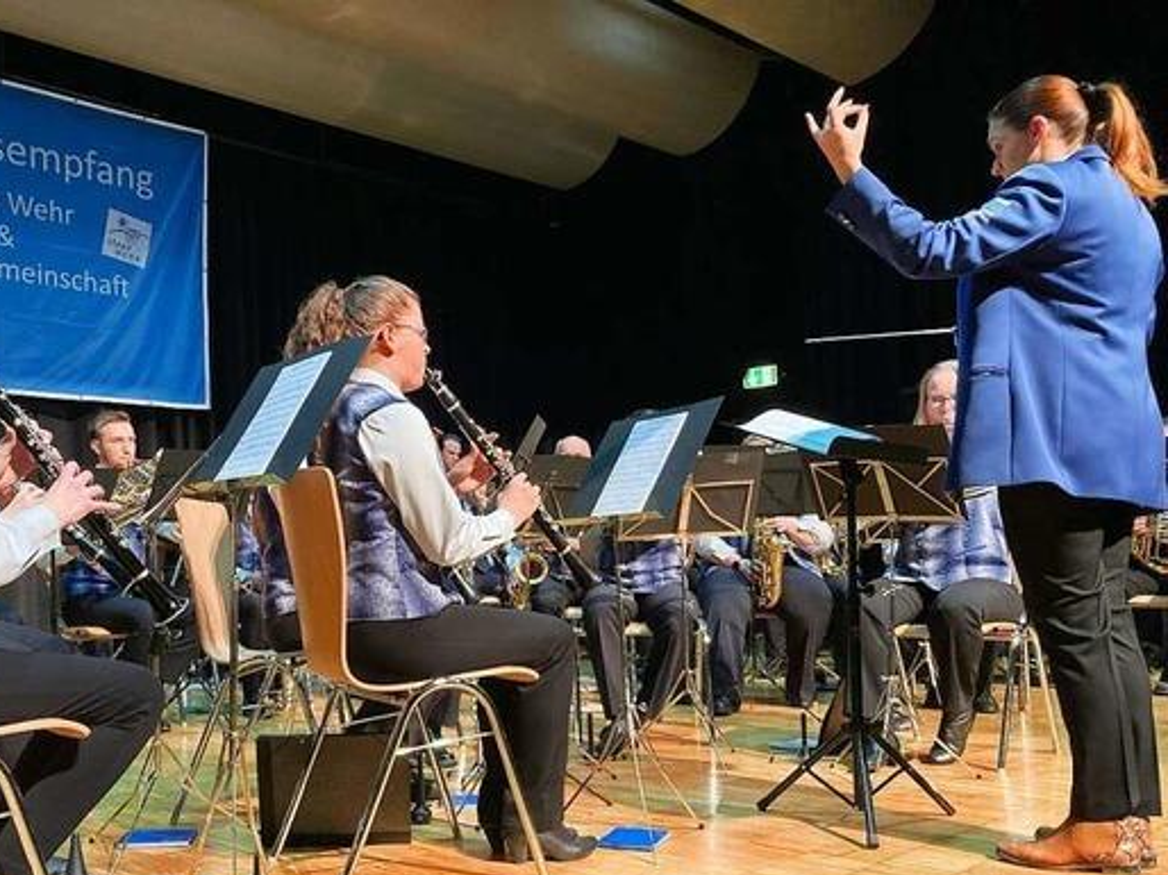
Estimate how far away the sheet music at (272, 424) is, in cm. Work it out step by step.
Opposite edges: (329, 352), (214, 481)
Real size ≈ 29.7 cm
Size in the image = √((329 - 214)² + (481 - 352)²) = 173 px
Focal length ≈ 1250 px
Depth = focal length × real size / size in the image = 1250 × 29.7 / 173 = 214.6 cm
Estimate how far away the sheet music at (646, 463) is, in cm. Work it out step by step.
Opposite edges: (688, 410), (591, 514)
Real size ≈ 35.4 cm
Size in the image = √((688 - 591)² + (514 - 410)²) = 142 px
Depth = focal length × real size / size in the image = 1250 × 35.4 / 142 = 311.6 cm
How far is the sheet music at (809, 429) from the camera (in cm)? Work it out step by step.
Opposite edges: (737, 426), (880, 442)
Real size ≈ 34.1 cm
Size in the image = √((880 - 737)² + (442 - 426)²) = 144 px
Depth = focal length × real size / size in the image = 1250 × 34.1 / 144 = 296.0 cm
